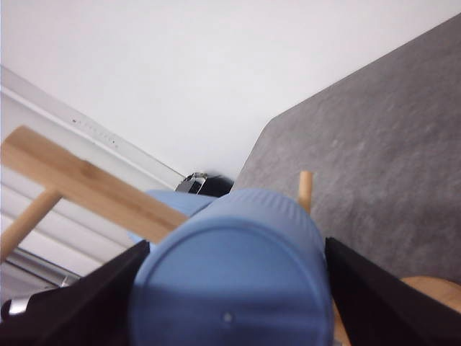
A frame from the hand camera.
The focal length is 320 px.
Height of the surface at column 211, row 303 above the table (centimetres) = 24
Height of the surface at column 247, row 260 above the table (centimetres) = 24
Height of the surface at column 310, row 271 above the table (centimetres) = 22
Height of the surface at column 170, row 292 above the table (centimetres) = 25
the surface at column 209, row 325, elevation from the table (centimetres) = 24
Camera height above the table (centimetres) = 28
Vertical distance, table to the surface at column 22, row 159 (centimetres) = 33
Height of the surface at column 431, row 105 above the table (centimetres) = 0
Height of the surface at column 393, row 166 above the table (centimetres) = 0
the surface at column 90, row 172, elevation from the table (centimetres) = 30
